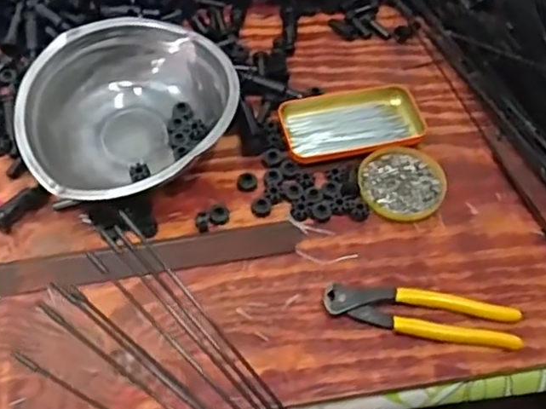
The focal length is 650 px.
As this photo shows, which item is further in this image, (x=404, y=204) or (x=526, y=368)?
(x=404, y=204)

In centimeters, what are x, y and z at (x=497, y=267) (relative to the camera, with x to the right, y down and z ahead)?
(20.9, 5.9, 60.5)

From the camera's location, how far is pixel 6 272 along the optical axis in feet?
1.836

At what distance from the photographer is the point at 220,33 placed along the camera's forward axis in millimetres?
753

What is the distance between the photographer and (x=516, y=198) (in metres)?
0.652

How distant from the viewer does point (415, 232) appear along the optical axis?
0.619 m

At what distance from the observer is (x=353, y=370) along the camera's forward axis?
0.532m

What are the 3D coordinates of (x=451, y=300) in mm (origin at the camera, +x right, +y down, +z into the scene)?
(155, 83, 563)

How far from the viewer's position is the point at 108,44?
25.18 inches

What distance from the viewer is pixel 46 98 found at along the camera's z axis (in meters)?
0.602

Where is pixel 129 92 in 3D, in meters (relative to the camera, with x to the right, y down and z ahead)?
(-0.150, -0.116, 0.671)

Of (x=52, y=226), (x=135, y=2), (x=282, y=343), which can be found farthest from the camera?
(x=135, y=2)

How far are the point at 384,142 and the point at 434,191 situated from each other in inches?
3.06

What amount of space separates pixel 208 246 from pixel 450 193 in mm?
244

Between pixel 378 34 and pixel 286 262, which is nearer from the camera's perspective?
pixel 286 262

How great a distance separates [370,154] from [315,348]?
21.9cm

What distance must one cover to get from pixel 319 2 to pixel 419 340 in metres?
0.450

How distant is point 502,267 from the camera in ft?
1.985

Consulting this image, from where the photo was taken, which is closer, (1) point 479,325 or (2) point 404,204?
(1) point 479,325

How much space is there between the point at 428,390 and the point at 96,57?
0.443m

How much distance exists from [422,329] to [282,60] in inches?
13.70

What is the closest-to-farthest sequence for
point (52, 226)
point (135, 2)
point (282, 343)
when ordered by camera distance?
point (282, 343), point (52, 226), point (135, 2)

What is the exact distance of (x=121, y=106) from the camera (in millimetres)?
653
